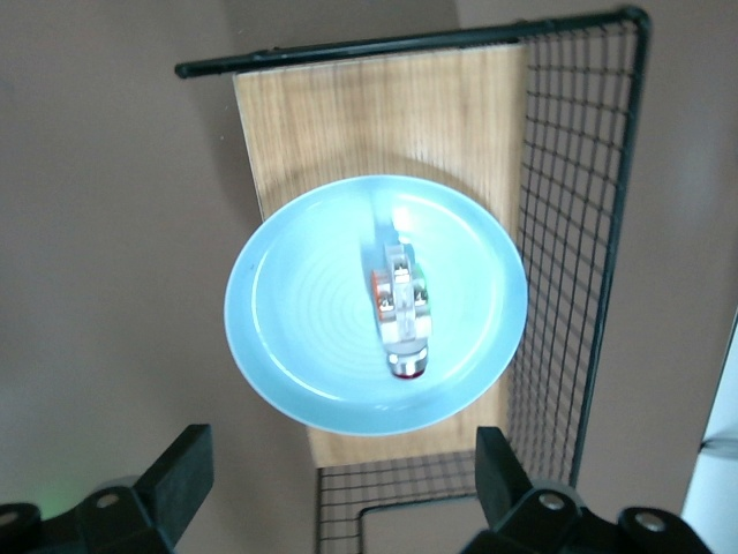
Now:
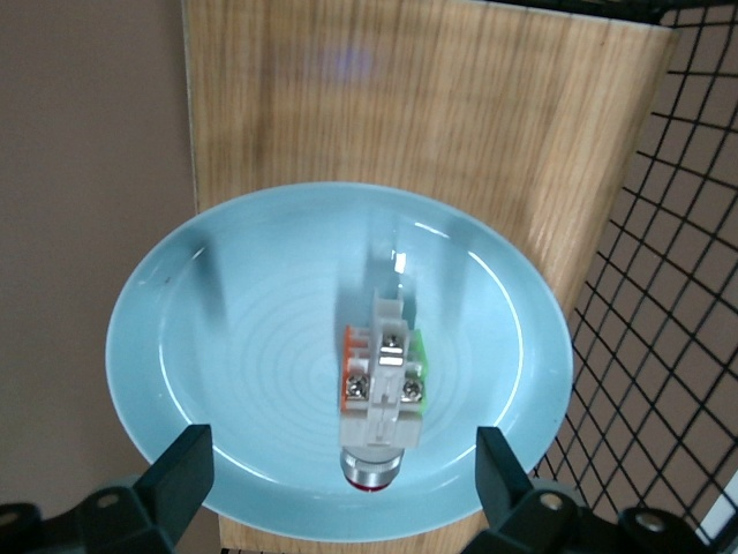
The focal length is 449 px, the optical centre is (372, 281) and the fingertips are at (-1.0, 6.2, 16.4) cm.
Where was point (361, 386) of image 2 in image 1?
[388, 301]
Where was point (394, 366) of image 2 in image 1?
[405, 282]
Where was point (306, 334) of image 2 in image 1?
[346, 284]
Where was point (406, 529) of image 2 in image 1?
[447, 412]
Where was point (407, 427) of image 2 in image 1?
[423, 322]
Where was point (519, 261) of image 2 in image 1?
[472, 205]
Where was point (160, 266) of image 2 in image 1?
[248, 258]
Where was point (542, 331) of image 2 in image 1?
[499, 250]
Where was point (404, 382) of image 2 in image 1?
[413, 292]
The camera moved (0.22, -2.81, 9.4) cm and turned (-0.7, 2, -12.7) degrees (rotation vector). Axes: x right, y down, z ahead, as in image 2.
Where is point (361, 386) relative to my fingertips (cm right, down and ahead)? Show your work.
Match in image 1: (388, 301)
Lens distortion: small
Without the rotation = (388, 301) rotated by (0.7, -2, 12.7) degrees = (368, 297)
Disparity in y = 297 − 386 = -89 px
Pixels from centre = 297 − 281 = 16 px
Depth = (focal length × move down − pixels from centre × move ahead) / disparity = (449 × (-2.81) − 16 × 9.4) / (-89) = (-1261.69 − 150.4) / (-89) = -1412.09 / (-89) = 15.9 cm
Right of the camera = (x − centre x) × depth / focal length = (361 − 372) × 15.9 / 449 = -0.4 cm
Down from the camera = (y − centre y) × depth / focal length = (386 − 281) × 15.9 / 449 = 3.7 cm
From the fingertips = (right, down, depth) − fingertips = (-0.4, 3.7, 15.9) − (-1.0, 6.2, 16.4) = (0.6, -2.5, -0.5) cm
If I closed now, would that point be between the fingertips? no
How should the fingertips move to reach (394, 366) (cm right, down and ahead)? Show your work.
Match in image 1: (405, 282)
Lens distortion: small
Without the rotation = (405, 282) rotated by (0.7, -2, 12.7) degrees = (389, 282)
Disparity in y = 282 − 366 = -84 px
Pixels from centre = 282 − 281 = 1 px
Depth = (focal length × move down − pixels from centre × move ahead) / disparity = (449 × (-2.81) − 1 × 9.4) / (-84) = (-1261.69 − 9.4) / (-84) = -1271.09 / (-84) = 15.1 cm
Right of the camera = (x − centre x) × depth / focal length = (394 − 372) × 15.1 / 449 = 0.7 cm
Down from the camera = (y − centre y) × depth / focal length = (366 − 281) × 15.1 / 449 = 2.9 cm
From the fingertips = (right, down, depth) − fingertips = (0.7, 2.9, 15.1) − (-1.0, 6.2, 16.4) = (1.7, -3.3, -1.3) cm
If I closed now, would that point be between the fingertips? no
